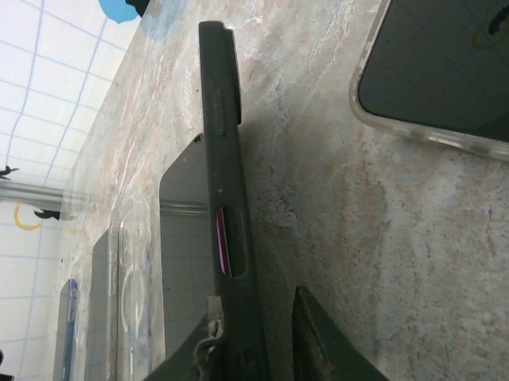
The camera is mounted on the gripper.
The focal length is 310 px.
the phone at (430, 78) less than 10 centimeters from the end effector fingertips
Yes
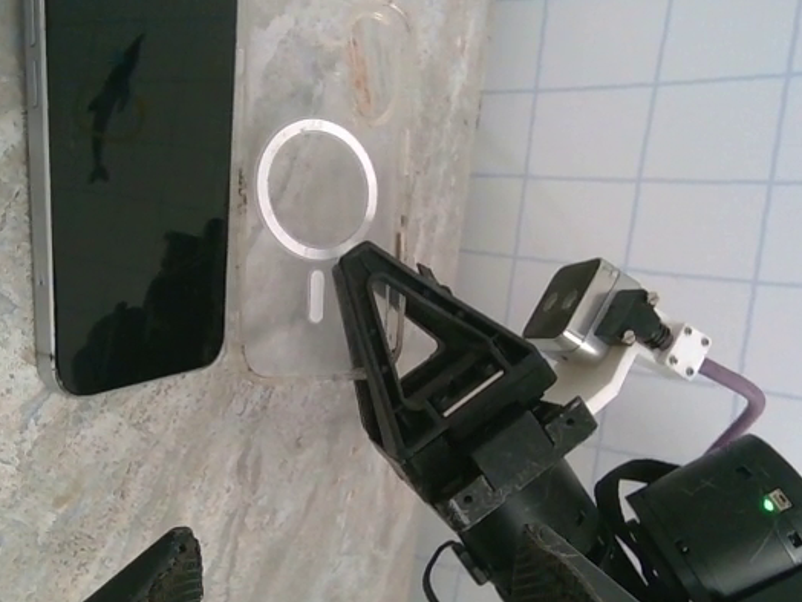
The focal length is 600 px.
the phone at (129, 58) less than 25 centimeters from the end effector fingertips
Yes
